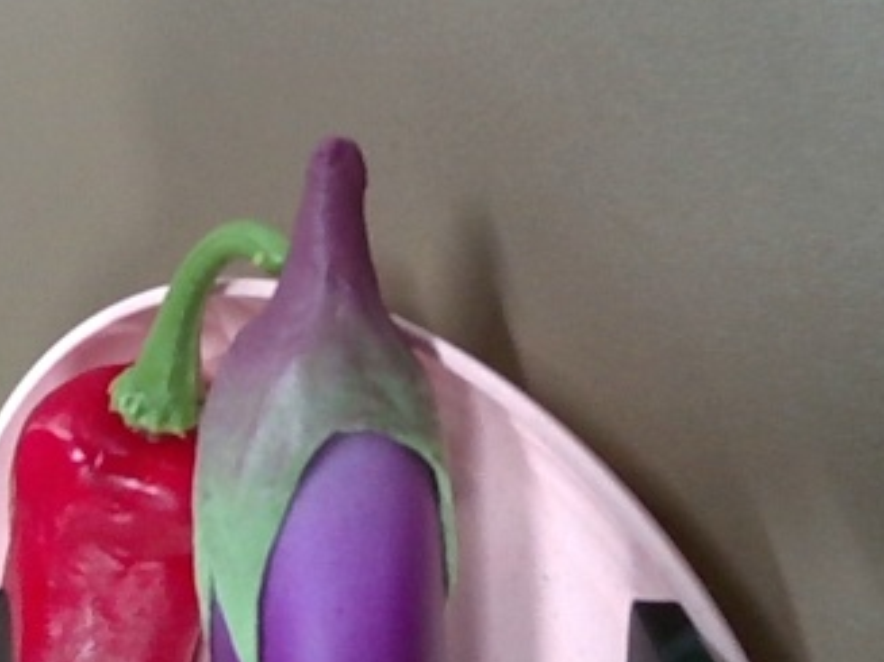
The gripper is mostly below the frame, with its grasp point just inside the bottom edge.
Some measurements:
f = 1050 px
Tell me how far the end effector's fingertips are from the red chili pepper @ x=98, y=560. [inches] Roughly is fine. around 2 in
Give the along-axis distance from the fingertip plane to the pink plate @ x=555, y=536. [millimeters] around 11 mm
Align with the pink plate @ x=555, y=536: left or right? right
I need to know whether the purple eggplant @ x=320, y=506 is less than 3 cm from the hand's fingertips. no
